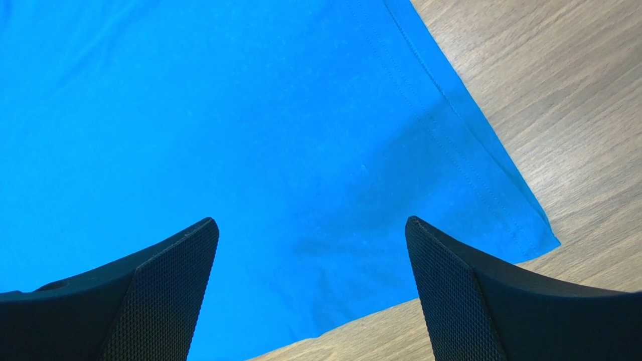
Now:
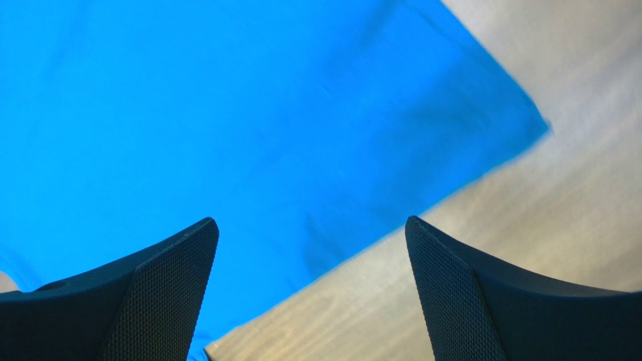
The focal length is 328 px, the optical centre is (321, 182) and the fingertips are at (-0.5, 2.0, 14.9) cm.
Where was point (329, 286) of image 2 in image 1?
[329, 339]
